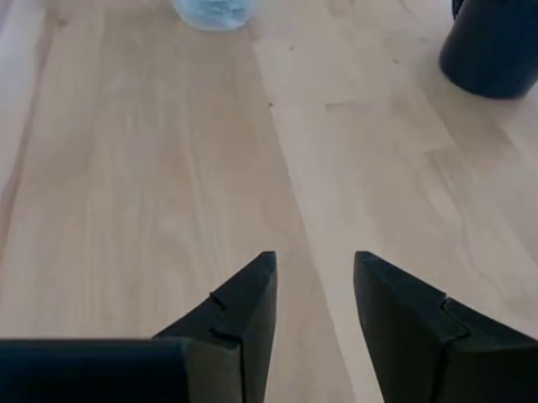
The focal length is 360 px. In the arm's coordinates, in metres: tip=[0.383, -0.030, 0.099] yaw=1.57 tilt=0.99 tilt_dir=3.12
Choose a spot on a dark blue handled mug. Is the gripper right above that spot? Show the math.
Dark blue handled mug: at (509, 35)
Where the gripper would land: (292, 351)
Gap right in the picture: about 0.169 m
Gap up in the picture: about 0.219 m
Picture right, in the arm's axes = (cos(yaw), sin(yaw)) = (cos(1.57), sin(1.57)) = (0.001, 1.000)
Picture up, in the arm's axes = (-sin(yaw), cos(yaw)) = (-1.000, 0.001)
Move = gap right * picture right + gap up * picture up = 0.169 * (0.001, 1.000) + 0.219 * (-1.000, 0.001) = (-0.219, 0.169) m
New position = tip + move = (0.383, -0.030) + (-0.219, 0.169) = (0.164, 0.139) m
Length of the move = sqrt((-0.219)^2 + 0.169^2) = 0.277 m
Lined up (within 0.02 m)? 0.277 >= 0.02, so no
